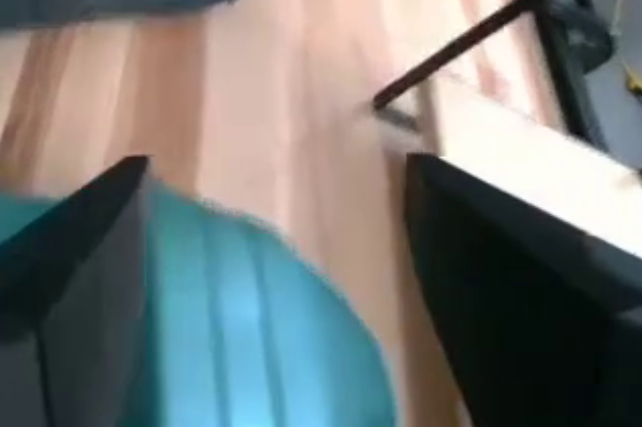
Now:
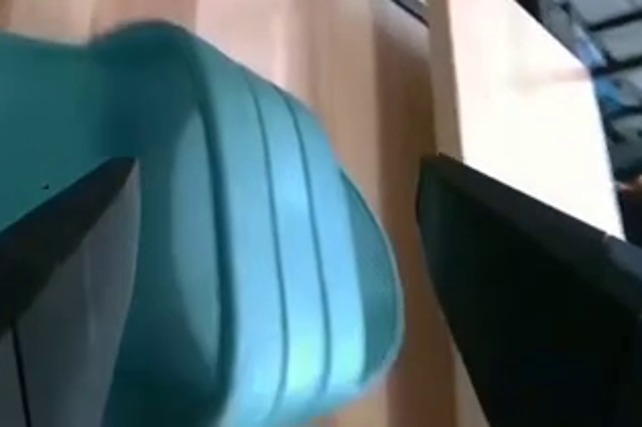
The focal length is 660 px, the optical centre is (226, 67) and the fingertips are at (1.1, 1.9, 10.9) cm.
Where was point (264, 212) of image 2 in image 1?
[204, 319]
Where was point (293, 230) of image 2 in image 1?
[241, 336]
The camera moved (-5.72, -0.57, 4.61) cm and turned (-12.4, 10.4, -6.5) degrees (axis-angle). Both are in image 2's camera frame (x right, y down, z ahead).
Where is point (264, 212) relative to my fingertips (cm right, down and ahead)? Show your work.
In image 1: (204, 319)
Lens distortion: small
With the camera's turn undone = (204, 319) rotated by (12.4, -10.4, 6.5) degrees = (67, 159)
Parallax in x = 67 - 264 = -197 px
Pixels from centre = 67 - 226 = -159 px
Depth = (focal length * move right - pixels from centre * move ahead) / parallax = (660 * (-5.72) - (-159) * 4.61) / (-197) = (-3775.2 - (-732.99)) / (-197) = -3042.21 / (-197) = 15.4 cm
Right of the camera = (x - centre x) * depth / focal length = (264 - 226) * 15.4 / 660 = 0.9 cm
Down from the camera = (y - centre y) * depth / focal length = (212 - 67) * 15.4 / 660 = 3.4 cm
From the fingertips = (right, down, depth) - fingertips = (0.9, 3.4, 15.4) - (1.1, 1.9, 10.9) = (-0.2, 1.5, 4.5) cm
Between the fingers? no
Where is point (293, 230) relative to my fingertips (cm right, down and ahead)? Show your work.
In image 1: (241, 336)
Lens distortion: small
With the camera's turn undone = (241, 336) rotated by (12.4, -10.4, 6.5) degrees = (101, 177)
Parallax in x = 101 - 293 = -192 px
Pixels from centre = 101 - 226 = -125 px
Depth = (focal length * move right - pixels from centre * move ahead) / parallax = (660 * (-5.72) - (-125) * 4.61) / (-192) = (-3775.2 - (-576.25)) / (-192) = -3198.95 / (-192) = 16.7 cm
Right of the camera = (x - centre x) * depth / focal length = (293 - 226) * 16.7 / 660 = 1.7 cm
Down from the camera = (y - centre y) * depth / focal length = (230 - 67) * 16.7 / 660 = 4.1 cm
From the fingertips = (right, down, depth) - fingertips = (1.7, 4.1, 16.7) - (1.1, 1.9, 10.9) = (0.6, 2.2, 5.8) cm
Between the fingers? no
